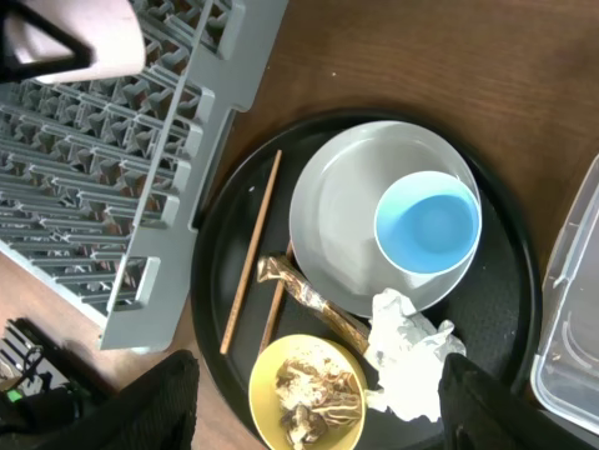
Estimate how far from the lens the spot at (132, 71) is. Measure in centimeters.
37.5

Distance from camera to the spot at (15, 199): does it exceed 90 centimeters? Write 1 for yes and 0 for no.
0

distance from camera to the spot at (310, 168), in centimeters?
41.9

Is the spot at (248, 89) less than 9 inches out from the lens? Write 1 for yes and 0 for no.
0

